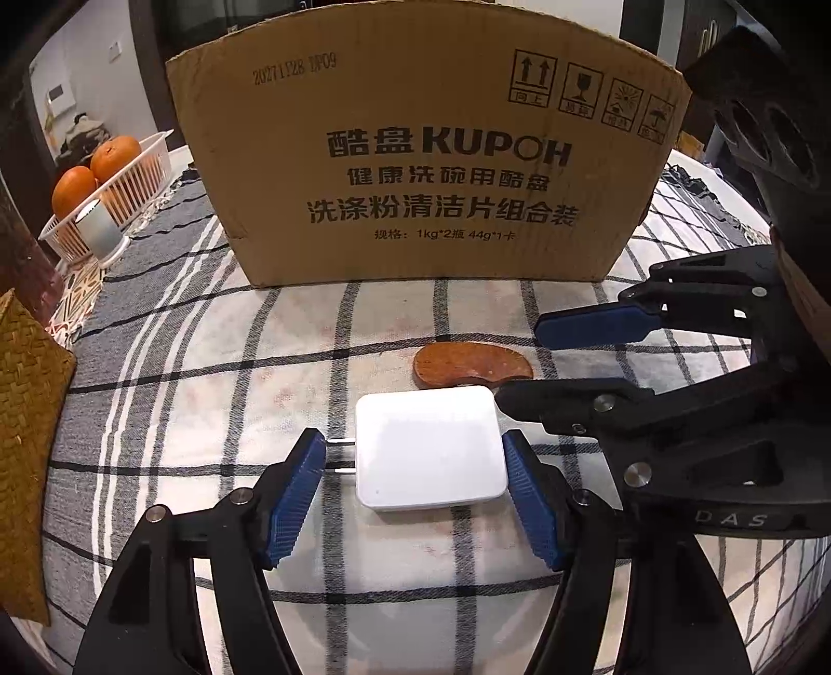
How wide does the hand have to open to take the white square box near (428, 448)?
A: 5.3 cm B: 9.8 cm
A
What is the Euclidean distance between the cardboard box near (431, 137) and the white square box near (428, 448)?
A: 12.0 cm B: 51.9 cm C: 19.5 cm D: 31.8 cm
A
